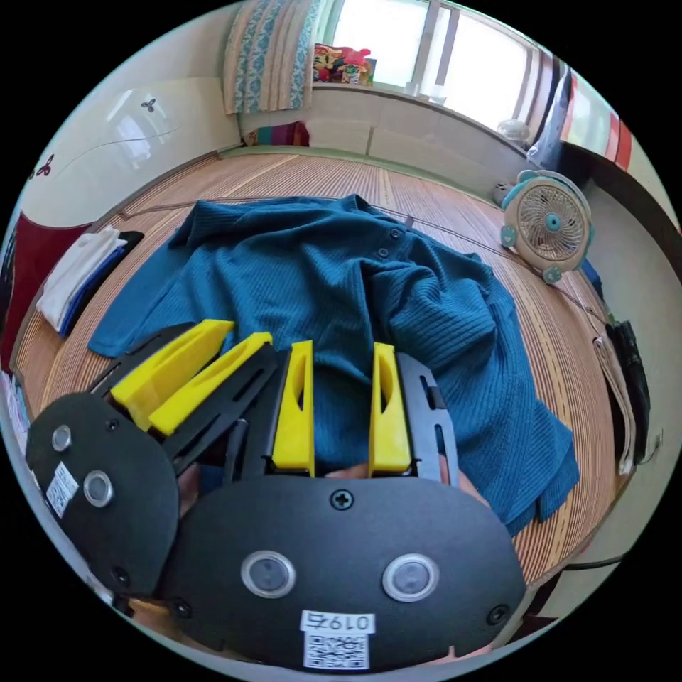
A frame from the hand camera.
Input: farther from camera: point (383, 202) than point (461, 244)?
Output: Yep
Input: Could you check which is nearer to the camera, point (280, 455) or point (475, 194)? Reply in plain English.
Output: It's point (280, 455).
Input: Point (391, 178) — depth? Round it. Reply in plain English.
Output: 0.62 m.
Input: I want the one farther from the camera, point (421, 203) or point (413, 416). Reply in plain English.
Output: The more distant is point (421, 203).
